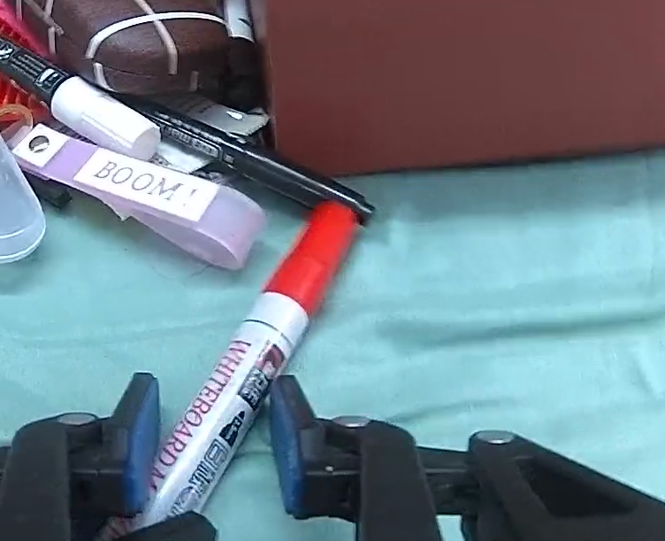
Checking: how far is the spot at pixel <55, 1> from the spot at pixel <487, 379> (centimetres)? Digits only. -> 20.4
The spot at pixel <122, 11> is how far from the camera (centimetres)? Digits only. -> 21.5
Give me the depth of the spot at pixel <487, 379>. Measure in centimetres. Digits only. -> 17.9
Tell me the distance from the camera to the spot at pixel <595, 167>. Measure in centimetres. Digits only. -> 24.4
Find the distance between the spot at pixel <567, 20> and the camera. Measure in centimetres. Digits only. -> 19.6
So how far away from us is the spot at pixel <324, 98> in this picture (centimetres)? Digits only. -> 20.7
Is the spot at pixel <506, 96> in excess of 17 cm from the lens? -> yes
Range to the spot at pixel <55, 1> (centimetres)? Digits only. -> 22.2
